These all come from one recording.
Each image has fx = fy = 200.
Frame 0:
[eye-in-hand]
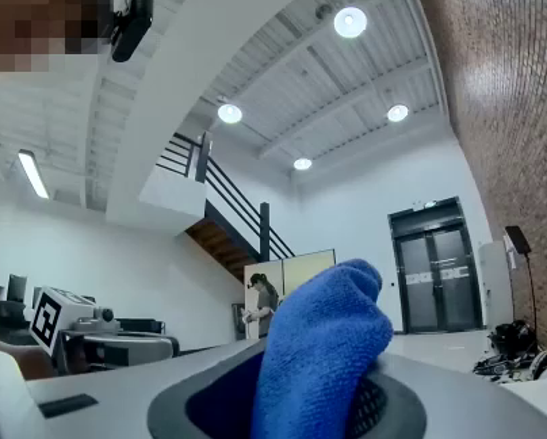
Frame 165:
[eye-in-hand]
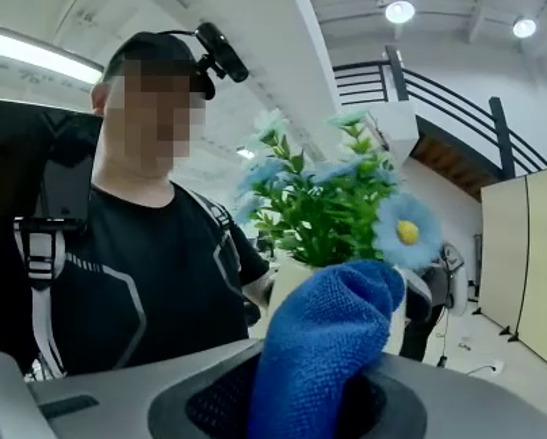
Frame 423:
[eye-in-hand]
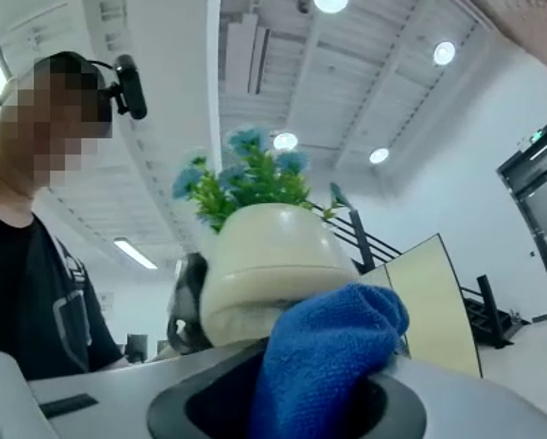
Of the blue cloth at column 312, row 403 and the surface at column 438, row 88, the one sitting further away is the surface at column 438, row 88.
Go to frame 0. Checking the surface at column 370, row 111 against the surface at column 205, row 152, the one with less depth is the surface at column 205, row 152.
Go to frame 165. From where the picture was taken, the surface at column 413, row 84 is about two hundred fifty centimetres away.
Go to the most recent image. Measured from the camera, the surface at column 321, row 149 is six hundred two centimetres away.
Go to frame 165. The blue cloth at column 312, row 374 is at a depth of seven centimetres.
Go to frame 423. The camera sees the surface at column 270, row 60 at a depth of three hundred eighty centimetres.
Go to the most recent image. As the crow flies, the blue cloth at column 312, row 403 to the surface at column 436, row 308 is two hundred forty-six centimetres.
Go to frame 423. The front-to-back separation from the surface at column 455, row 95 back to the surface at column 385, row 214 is two hundred six centimetres.
